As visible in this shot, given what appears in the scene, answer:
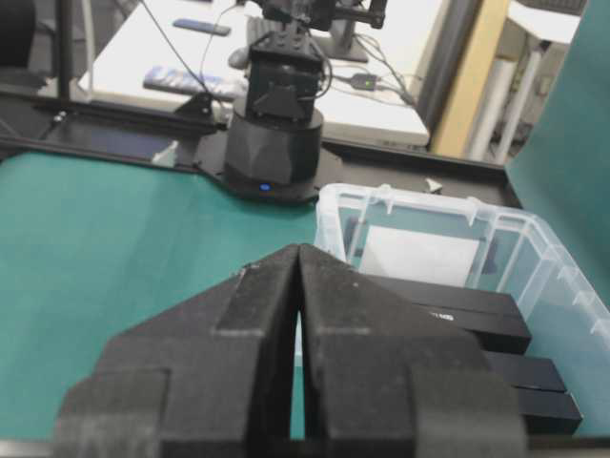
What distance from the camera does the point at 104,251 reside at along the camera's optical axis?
0.635 meters

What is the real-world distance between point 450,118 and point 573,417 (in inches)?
79.62

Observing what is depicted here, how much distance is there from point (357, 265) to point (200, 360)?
1.483ft

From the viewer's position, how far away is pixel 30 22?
167.1 cm

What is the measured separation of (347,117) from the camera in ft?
3.764

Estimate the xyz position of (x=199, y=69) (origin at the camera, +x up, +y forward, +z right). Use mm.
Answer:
(333, 1230, -202)

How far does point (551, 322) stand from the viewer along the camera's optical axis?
458 millimetres

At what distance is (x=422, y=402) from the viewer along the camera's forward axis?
7.8cm

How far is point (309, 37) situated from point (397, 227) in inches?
14.72

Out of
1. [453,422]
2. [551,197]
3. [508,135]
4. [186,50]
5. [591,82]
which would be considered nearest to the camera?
[453,422]

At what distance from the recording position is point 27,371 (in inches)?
19.08

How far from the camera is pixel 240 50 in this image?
1.309m

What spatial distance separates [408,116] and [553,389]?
881 mm

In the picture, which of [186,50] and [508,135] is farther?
[508,135]

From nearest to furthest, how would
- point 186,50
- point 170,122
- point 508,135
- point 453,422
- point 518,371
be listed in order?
point 453,422 → point 518,371 → point 170,122 → point 186,50 → point 508,135

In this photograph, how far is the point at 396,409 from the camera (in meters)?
0.078

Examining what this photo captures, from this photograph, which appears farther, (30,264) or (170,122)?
(170,122)

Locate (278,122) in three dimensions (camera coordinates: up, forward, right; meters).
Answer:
(0.141, 0.764, -0.028)

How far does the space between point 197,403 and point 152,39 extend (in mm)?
1398

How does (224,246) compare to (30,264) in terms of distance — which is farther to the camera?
(224,246)

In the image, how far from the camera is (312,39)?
78.4 centimetres

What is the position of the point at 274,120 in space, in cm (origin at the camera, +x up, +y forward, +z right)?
(14.4, 76.7, -3.4)
